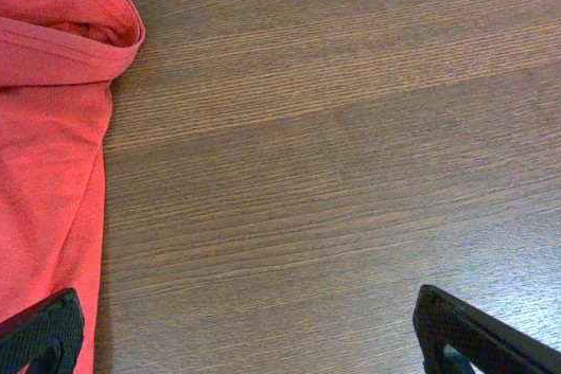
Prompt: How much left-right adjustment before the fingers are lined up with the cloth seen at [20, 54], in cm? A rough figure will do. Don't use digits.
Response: left by fourteen centimetres

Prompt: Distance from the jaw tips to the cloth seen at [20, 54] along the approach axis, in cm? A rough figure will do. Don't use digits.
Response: sixteen centimetres

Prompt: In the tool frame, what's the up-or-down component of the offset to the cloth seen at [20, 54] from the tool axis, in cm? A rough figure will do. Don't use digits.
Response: up by five centimetres

